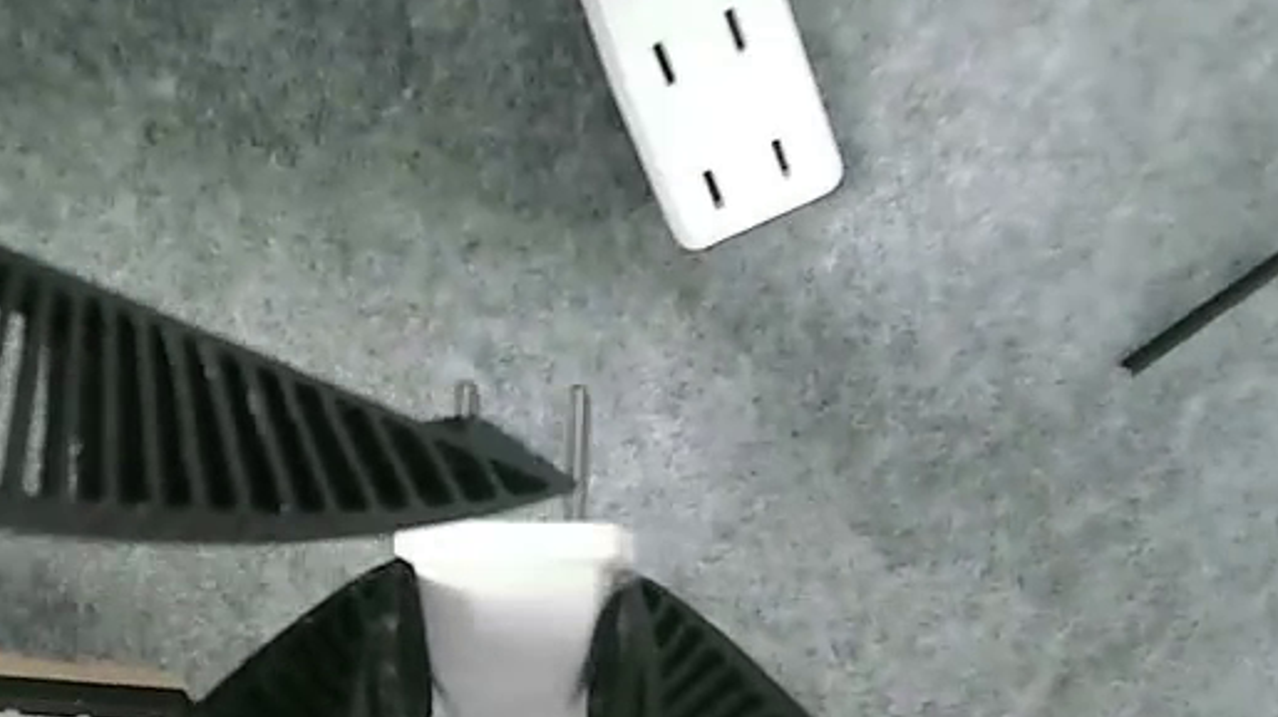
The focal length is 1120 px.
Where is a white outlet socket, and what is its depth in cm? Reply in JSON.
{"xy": [715, 68], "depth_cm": 17.5}
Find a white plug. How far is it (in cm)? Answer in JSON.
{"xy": [502, 626], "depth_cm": 11.4}
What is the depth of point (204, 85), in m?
0.19
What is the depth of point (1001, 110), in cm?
19.6
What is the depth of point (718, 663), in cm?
10.9
